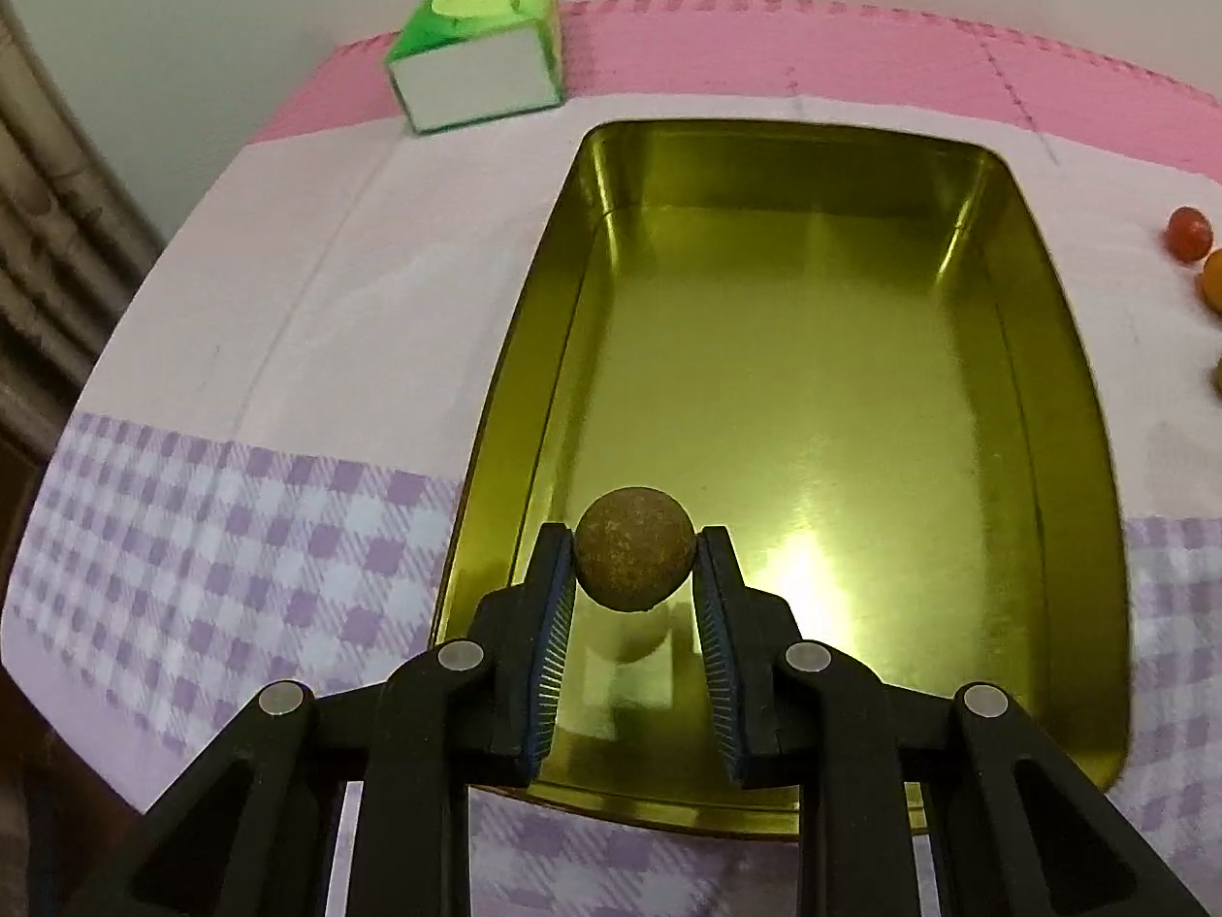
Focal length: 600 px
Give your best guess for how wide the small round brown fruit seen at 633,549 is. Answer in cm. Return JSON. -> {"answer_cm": 2.4}
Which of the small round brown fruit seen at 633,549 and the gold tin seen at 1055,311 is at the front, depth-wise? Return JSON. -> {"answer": "small round brown fruit"}
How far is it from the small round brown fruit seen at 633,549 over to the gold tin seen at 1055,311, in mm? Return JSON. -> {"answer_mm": 160}
